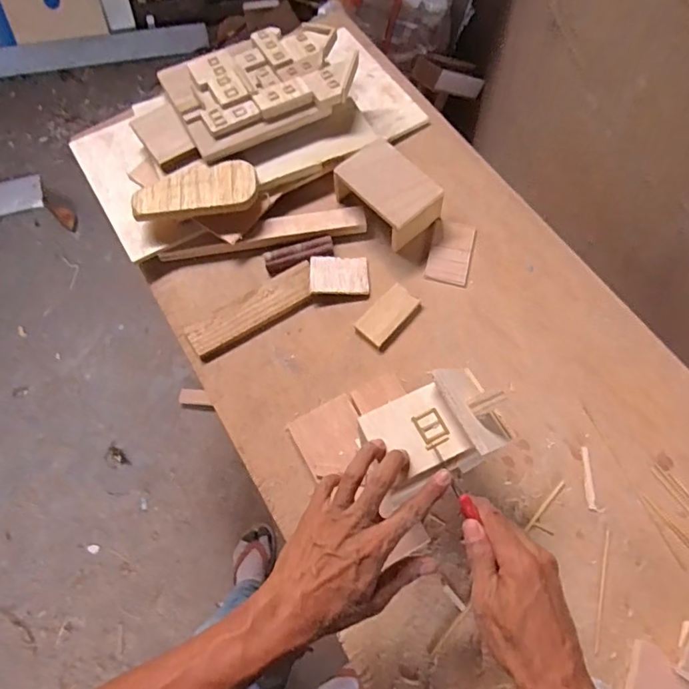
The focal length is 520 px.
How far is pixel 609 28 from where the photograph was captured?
3.249 feet

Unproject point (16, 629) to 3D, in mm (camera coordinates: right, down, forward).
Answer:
(-808, 703, 1273)

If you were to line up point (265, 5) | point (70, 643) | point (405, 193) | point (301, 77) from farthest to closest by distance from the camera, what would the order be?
point (265, 5) → point (70, 643) → point (301, 77) → point (405, 193)

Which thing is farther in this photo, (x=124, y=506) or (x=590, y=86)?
(x=124, y=506)

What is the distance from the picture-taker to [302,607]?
1.304 ft

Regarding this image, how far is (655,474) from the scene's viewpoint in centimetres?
59.6

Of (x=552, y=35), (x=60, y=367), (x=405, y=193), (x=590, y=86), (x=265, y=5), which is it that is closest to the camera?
(x=405, y=193)

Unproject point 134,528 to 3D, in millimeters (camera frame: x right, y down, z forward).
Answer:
(-560, 490, 1378)

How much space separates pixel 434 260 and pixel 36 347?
4.578ft

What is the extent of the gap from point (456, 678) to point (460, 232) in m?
0.551

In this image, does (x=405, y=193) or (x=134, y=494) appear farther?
(x=134, y=494)

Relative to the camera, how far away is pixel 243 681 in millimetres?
369

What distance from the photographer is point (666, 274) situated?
3.029ft

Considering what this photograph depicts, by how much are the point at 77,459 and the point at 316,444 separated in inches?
44.58

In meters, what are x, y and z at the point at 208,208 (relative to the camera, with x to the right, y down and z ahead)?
(-0.188, -0.187, 0.712)

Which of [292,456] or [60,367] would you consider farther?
[60,367]

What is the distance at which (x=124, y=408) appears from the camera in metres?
1.485

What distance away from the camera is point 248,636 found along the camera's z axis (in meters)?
0.381

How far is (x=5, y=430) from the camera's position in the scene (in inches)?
59.01

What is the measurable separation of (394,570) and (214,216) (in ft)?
1.701

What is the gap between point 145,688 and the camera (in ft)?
1.143

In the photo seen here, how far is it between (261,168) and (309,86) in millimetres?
149

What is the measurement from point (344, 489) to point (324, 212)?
0.447 metres
